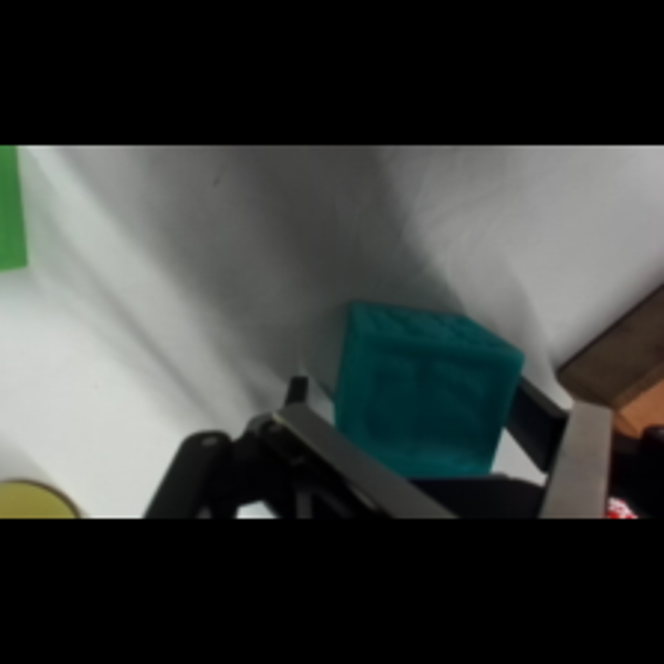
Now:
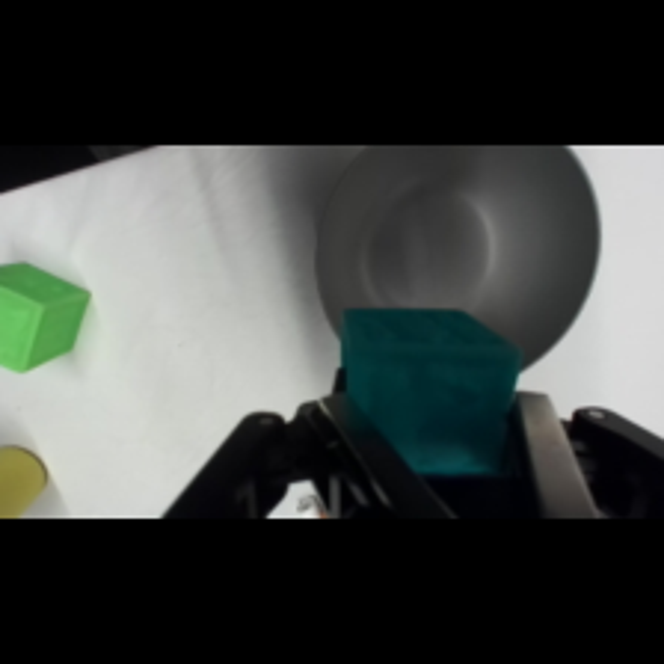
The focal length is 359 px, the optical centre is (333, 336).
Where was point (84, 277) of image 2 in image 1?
out of view
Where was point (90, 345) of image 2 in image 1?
[54, 243]
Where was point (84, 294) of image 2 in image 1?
out of view
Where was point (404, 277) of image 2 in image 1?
out of view
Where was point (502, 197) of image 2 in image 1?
out of view
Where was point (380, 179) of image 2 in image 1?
out of view
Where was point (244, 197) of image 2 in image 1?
out of view
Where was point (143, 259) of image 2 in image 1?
out of view
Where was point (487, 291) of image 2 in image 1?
out of view
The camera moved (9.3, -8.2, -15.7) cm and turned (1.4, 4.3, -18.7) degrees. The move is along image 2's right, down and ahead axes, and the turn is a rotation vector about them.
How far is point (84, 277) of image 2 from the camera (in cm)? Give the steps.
Match in image 1: out of view, so can't triangulate
Depth by eye: about 29.0 cm
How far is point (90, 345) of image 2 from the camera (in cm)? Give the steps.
Match in image 1: (54, 243)
Lens distortion: small
Without the rotation = (54, 243) rotated by (-1.4, -4.3, 18.7) degrees = (58, 154)
Shift in y = 154 - 345 = -191 px
Pixels from centre = 154 - 336 = -182 px
Depth = (focal length * move down - pixels from centre * move ahead) / shift = (359 * (-8.2) - (-182) * (-15.7)) / (-191) = (-2943.8 - 2857.4) / (-191) = -5801.2 / (-191) = 30.4 cm
